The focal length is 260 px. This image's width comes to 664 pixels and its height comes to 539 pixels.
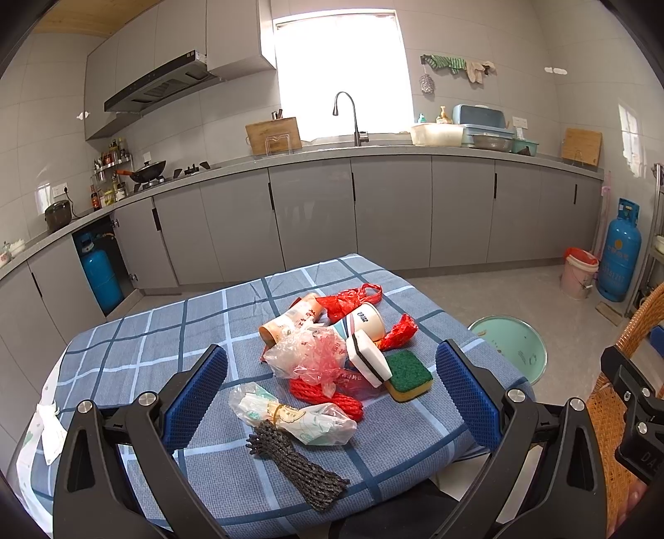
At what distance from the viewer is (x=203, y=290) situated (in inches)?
63.08

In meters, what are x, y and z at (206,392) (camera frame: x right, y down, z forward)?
(-0.049, 0.048, 0.086)

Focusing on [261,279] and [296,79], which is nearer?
[261,279]

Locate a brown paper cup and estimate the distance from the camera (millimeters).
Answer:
(291,321), 426 millimeters

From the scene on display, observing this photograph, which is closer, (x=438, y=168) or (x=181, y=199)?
(x=438, y=168)

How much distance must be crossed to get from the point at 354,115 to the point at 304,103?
389 millimetres

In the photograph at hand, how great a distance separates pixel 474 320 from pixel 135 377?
1315 mm

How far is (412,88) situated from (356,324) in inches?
71.44

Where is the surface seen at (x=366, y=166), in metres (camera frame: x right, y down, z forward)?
(0.189, -0.527, 1.204)

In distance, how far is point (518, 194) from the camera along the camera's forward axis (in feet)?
3.869

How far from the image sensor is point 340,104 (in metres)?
1.473

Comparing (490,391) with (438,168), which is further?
(438,168)

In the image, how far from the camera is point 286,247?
1432mm

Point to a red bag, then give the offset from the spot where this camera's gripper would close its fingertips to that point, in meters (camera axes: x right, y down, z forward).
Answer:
(353,298), offset (0.045, 0.014, 0.341)

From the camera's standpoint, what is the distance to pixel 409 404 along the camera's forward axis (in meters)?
0.287

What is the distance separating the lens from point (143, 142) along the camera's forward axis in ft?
5.300

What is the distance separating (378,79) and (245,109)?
976 millimetres

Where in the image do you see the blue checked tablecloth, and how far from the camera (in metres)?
[137,344], 0.425 metres

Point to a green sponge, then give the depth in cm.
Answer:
[409, 375], 29.8 cm

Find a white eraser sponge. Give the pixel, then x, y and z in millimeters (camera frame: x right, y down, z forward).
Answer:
(367, 359), at (45, 101, 281)

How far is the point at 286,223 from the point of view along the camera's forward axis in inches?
53.70

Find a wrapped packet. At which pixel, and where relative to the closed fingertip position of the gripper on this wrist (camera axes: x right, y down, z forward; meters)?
(299, 419), offset (-0.030, 0.118, 0.103)

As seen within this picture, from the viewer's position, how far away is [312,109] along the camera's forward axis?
153.5 centimetres
